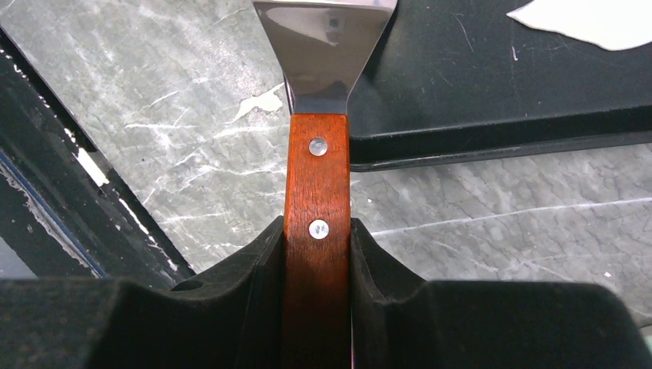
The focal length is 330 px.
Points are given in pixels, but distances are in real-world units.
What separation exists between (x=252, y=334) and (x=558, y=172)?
19.9cm

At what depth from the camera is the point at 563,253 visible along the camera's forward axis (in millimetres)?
209

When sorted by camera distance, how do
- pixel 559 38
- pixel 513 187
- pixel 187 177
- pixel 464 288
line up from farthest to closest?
pixel 187 177, pixel 513 187, pixel 559 38, pixel 464 288

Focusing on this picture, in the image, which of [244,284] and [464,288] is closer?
[464,288]

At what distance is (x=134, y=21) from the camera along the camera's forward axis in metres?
0.209

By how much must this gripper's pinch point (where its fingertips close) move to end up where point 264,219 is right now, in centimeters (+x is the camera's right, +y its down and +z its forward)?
(-4.2, 0.7, 8.6)

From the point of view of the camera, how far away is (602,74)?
0.579ft

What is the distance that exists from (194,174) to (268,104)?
7.5 centimetres

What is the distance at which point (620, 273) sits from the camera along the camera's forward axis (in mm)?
208

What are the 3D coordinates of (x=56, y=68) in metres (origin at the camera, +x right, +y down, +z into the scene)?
(-0.189, -0.079, 0.226)

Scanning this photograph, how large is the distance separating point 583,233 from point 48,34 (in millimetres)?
368

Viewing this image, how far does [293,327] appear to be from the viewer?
108mm

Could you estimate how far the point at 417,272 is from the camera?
0.229 metres

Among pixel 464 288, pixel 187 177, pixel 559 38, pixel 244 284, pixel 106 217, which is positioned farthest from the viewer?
pixel 106 217

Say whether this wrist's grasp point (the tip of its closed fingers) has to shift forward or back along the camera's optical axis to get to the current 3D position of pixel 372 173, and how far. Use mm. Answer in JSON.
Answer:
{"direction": "forward", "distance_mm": 64}

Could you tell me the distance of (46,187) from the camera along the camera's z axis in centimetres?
25.4

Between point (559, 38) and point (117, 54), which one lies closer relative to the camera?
point (559, 38)

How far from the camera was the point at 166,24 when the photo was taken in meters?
0.206

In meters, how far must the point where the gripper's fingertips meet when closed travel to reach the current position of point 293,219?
0.033

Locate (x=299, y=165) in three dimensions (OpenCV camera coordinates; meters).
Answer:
(-0.012, -0.006, 0.123)

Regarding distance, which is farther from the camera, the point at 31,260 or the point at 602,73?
the point at 31,260

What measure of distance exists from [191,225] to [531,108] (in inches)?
9.28

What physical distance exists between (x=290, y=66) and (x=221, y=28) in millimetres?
94

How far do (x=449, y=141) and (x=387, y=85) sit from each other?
0.159ft

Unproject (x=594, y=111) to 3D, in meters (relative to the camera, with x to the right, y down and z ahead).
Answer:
(0.145, -0.039, 0.182)

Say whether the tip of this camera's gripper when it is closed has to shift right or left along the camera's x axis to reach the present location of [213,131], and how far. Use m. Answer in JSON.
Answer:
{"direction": "left", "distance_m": 0.073}

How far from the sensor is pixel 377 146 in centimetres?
20.4
